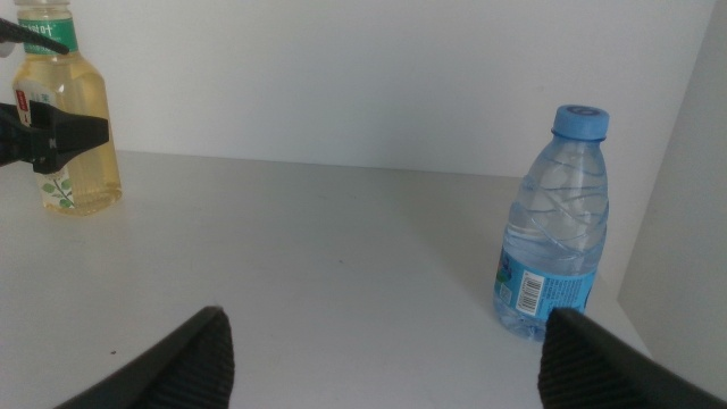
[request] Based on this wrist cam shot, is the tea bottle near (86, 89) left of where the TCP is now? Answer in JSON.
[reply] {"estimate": true}
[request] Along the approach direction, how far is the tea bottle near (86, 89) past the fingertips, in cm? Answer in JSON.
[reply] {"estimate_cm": 36.3}
